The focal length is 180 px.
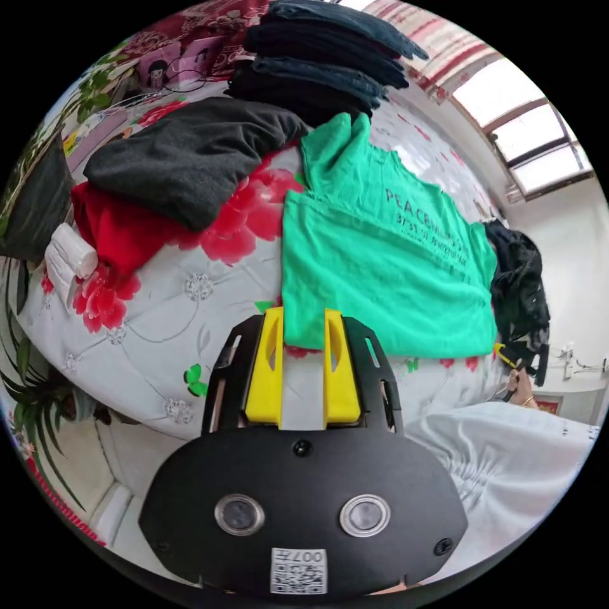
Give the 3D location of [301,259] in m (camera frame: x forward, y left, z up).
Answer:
(0.207, 0.005, 0.059)

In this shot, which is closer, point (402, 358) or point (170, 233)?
point (170, 233)

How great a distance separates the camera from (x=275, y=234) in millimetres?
201

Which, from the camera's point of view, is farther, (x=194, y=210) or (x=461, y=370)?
(x=461, y=370)

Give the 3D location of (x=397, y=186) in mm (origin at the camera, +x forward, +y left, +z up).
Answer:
(302, -197, 265)

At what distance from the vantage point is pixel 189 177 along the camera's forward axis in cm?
11.2

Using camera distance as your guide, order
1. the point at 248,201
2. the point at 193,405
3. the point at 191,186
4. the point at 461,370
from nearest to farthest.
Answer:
the point at 191,186, the point at 193,405, the point at 248,201, the point at 461,370

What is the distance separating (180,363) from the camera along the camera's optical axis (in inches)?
5.88

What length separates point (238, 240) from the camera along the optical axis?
187mm

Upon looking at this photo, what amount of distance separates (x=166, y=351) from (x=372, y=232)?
311mm

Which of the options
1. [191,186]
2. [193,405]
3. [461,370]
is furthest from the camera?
[461,370]

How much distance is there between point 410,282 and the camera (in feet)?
0.859

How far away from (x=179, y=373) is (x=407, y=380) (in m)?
0.304

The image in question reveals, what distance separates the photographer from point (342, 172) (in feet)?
0.774

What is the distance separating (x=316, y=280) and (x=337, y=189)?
0.152 m

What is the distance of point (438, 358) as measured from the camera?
27.2 centimetres

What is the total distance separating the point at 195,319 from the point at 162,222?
11.9cm

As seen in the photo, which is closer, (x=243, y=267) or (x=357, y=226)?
(x=243, y=267)

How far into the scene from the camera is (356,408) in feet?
0.208

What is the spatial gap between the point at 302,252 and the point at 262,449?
0.200 m

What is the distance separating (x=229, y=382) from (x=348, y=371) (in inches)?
2.12

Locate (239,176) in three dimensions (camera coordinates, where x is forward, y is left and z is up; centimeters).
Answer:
(15.6, 7.3, 14.7)

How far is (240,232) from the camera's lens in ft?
0.618
